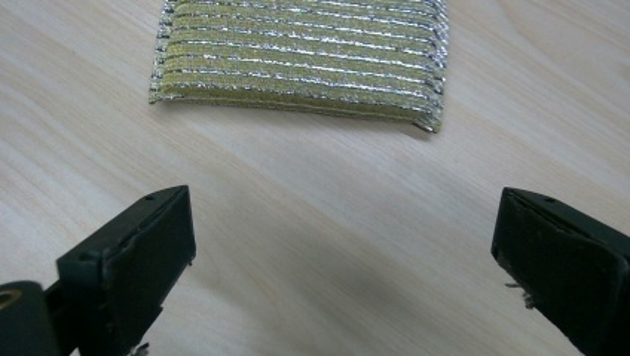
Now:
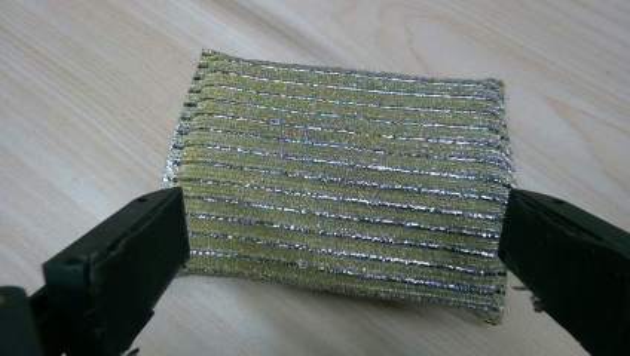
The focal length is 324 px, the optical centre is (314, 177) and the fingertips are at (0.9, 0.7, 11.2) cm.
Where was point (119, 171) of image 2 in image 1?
[117, 29]
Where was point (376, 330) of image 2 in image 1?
[342, 145]
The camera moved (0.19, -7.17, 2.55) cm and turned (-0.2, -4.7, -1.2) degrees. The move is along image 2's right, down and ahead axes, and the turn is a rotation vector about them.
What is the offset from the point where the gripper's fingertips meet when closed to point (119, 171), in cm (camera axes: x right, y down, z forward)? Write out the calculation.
Same point in image 1: (117, 29)
Lens distortion: small
With the camera's turn undone = (117, 29) rotated by (0.2, 4.7, 1.2) degrees = (154, 31)
Disparity in y = 31 - 171 = -140 px
Pixels from centre = 31 - 177 = -146 px
Depth = (focal length · move down - pixels from centre · move ahead) / disparity = (324 · (-7.17) - (-146) · 2.55) / (-140) = (-2323.08 - (-372.3)) / (-140) = -1950.78 / (-140) = 13.9 cm
Right of the camera = (x - centre x) · depth / focal length = (119 - 314) · 13.9 / 324 = -8.4 cm
Down from the camera = (y - centre y) · depth / focal length = (171 - 177) · 13.9 / 324 = -0.3 cm
From the fingertips = (right, down, depth) - fingertips = (-8.4, -0.3, 13.9) - (0.9, 0.7, 11.2) = (-9.3, -1.0, 2.7) cm
Between the fingers? no
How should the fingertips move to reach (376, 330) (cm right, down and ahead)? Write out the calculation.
Same point in image 1: (342, 145)
Lens distortion: small
With the camera's turn undone = (342, 145) rotated by (0.2, 4.7, 1.2) degrees = (370, 144)
Disparity in y = 144 - 330 = -186 px
Pixels from centre = 144 - 177 = -33 px
Depth = (focal length · move down - pixels from centre · move ahead) / disparity = (324 · (-7.17) - (-33) · 2.55) / (-186) = (-2323.08 - (-84.15)) / (-186) = -2238.93 / (-186) = 12.0 cm
Right of the camera = (x - centre x) · depth / focal length = (376 - 314) · 12.0 / 324 = 2.3 cm
Down from the camera = (y - centre y) · depth / focal length = (330 - 177) · 12.0 / 324 = 5.7 cm
From the fingertips = (right, down, depth) - fingertips = (2.3, 5.7, 12.0) - (0.9, 0.7, 11.2) = (1.4, 5.0, 0.8) cm
Between the fingers? no
